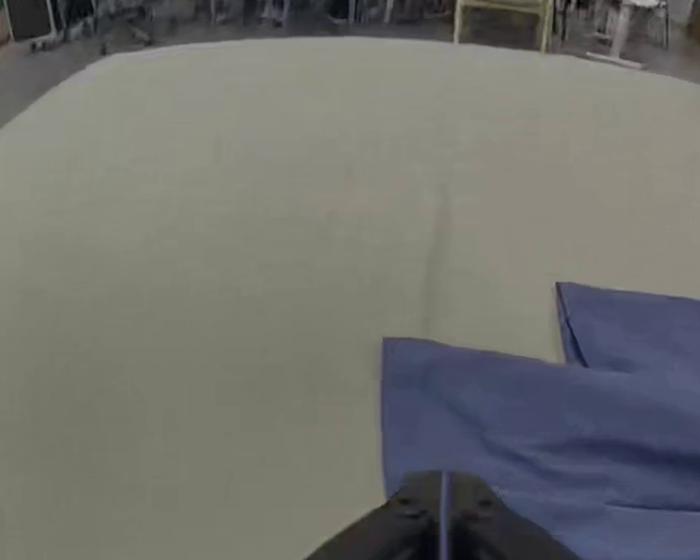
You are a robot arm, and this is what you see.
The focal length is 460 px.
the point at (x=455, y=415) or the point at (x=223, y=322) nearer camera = the point at (x=455, y=415)
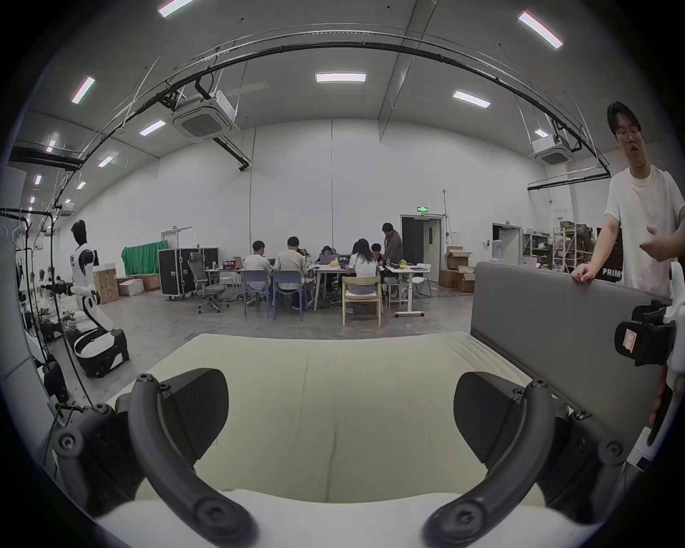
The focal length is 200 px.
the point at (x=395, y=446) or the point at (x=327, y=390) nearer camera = the point at (x=395, y=446)
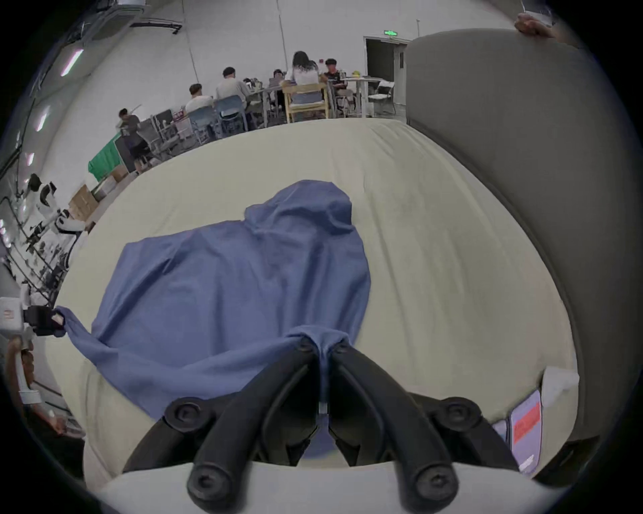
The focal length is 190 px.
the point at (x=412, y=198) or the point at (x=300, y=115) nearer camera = the point at (x=412, y=198)
